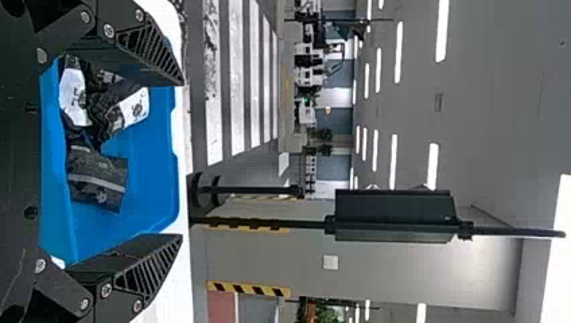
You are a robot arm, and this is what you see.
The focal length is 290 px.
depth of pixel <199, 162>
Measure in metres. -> 2.610 m
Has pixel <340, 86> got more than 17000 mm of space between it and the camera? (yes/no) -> no
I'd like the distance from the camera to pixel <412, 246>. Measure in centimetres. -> 246.5 cm
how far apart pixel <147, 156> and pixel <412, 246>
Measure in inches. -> 97.4 in
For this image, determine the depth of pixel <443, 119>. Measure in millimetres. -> 4010 mm
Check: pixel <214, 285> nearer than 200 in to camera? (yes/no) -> yes
